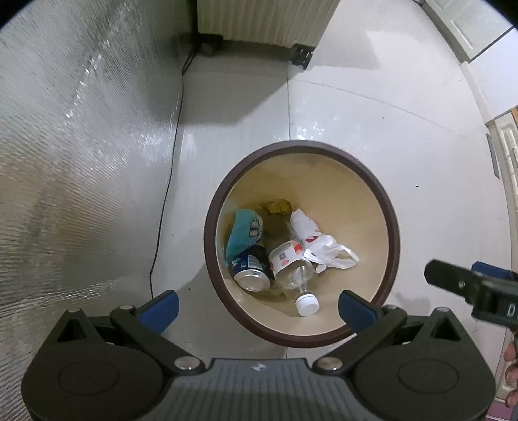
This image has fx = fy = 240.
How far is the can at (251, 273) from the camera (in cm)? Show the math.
Real size ≈ 7.8 cm
Edges: (244, 250), (257, 291)
Size in the image = sqrt((257 - 244)^2 + (291 - 250)^2) = 43 px
Depth = focal length * real size / size in the image = 240 * 7.8 / 43 = 43.5 cm
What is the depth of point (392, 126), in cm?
61.5
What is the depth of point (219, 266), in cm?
25.8
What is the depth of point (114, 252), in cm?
27.0
